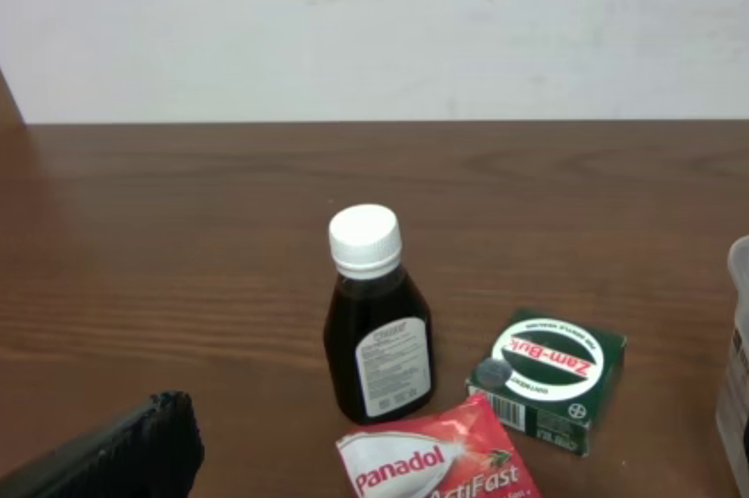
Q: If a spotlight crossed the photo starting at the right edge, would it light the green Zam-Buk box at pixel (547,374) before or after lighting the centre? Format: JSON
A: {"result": "before"}
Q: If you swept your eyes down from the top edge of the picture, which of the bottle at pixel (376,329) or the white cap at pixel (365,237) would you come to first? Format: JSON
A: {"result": "the white cap"}
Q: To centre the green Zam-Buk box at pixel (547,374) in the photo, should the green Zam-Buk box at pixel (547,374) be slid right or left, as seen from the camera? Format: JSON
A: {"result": "left"}
